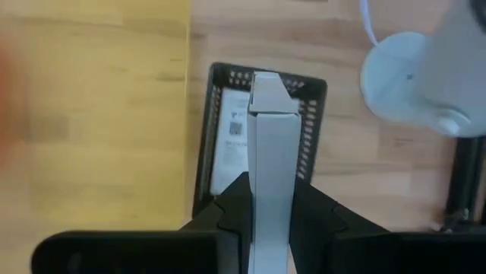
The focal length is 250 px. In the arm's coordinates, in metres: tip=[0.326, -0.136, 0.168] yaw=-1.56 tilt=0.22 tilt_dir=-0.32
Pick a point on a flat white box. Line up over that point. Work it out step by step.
Flat white box: pixel (269, 144)
Spot straight below the gripper: (268, 180)
Gap right in the image: about -0.005 m
Gap up in the image: about 0.021 m
Image right, in the arm's axes = (cos(yaw), sin(yaw)) = (cos(-1.56), sin(-1.56)) = (0.011, -1.000)
Image up, in the arm's axes = (-sin(yaw), cos(yaw)) = (1.000, 0.011)
Move = gap right * image right + gap up * image up = -0.005 * (0.011, -1.000) + 0.021 * (1.000, 0.011) = (0.021, 0.005) m
New position = tip + move = (0.326, -0.136) + (0.021, 0.005) = (0.347, -0.131) m
Distance to move = sqrt(0.021^2 + 0.005^2) = 0.022 m
Lined up before the move (within 0.02 m)? 0.022 >= 0.02, so no
